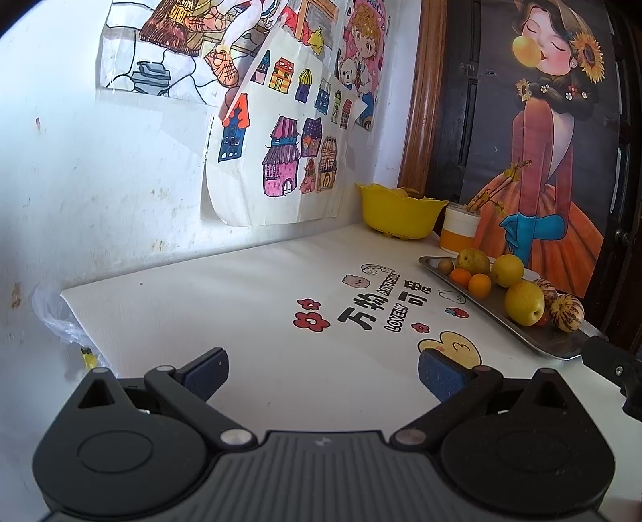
What's the 3D distance pixel (578, 279) to pixel (508, 205)? No need to be exact.
about 386 millimetres
Find the distance between pixel (320, 343) and the camera. No need to be exact.
about 215 millimetres
Is pixel (187, 406) more distant from the camera than 48 millimetres?
yes
